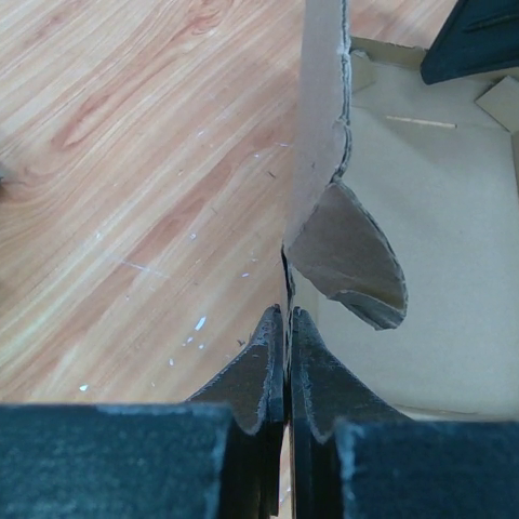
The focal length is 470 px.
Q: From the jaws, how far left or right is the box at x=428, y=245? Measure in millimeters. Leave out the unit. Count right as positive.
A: 82
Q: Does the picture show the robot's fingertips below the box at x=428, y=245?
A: yes
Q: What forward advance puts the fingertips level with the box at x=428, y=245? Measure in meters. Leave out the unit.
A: 0.104
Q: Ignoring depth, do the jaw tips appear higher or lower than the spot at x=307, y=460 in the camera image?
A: higher
